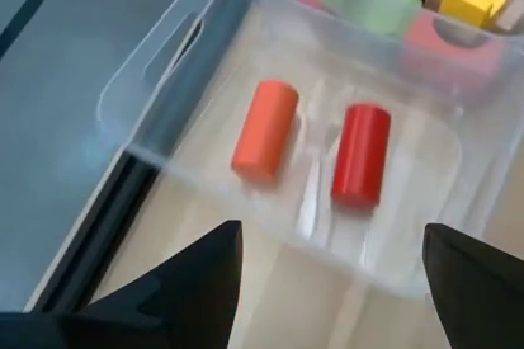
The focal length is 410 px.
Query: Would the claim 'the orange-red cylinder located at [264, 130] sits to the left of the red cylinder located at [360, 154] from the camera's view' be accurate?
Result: yes
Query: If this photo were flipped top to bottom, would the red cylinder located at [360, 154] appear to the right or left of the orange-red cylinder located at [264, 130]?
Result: right
